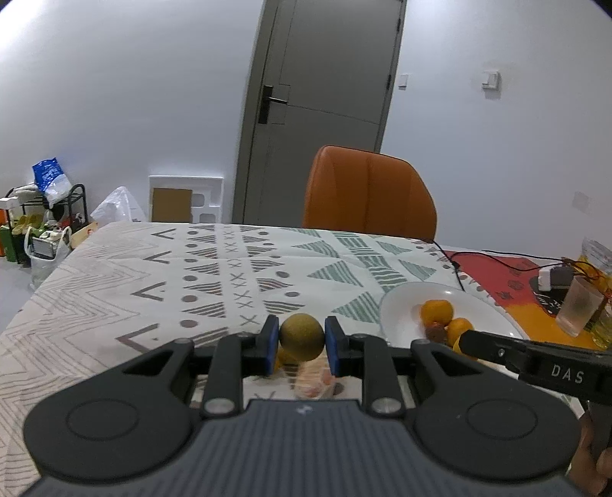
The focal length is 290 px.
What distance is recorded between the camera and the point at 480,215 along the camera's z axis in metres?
0.990

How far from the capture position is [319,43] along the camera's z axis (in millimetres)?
1340

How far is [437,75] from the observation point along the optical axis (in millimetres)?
1142

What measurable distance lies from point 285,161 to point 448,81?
1.043 metres

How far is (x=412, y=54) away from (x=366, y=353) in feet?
6.079

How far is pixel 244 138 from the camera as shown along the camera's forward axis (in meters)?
1.522

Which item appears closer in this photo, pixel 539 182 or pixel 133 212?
pixel 539 182

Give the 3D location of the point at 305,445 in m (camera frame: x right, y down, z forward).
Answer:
(0.000, 0.038, 0.047)

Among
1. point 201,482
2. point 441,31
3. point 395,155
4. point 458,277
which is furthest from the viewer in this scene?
point 395,155

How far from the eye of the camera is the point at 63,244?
3.644 ft

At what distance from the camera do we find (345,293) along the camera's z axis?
0.374 m

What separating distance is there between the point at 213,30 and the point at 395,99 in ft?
3.888

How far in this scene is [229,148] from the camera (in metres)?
1.532

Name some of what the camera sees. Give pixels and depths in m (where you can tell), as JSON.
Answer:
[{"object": "orange chair", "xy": [368, 191], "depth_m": 0.856}, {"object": "white plate", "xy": [397, 310], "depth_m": 0.318}, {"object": "round olive-brown fruit", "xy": [301, 341], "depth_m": 0.130}, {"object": "rack", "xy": [46, 214]}, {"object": "black cable", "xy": [454, 264]}, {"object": "red-orange mat", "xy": [508, 278], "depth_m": 0.543}]

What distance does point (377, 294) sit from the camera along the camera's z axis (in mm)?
383

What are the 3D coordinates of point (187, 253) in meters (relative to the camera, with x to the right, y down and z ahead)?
(-0.173, -0.002, 0.398)

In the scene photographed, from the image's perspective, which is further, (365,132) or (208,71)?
(365,132)

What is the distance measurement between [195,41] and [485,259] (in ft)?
5.618
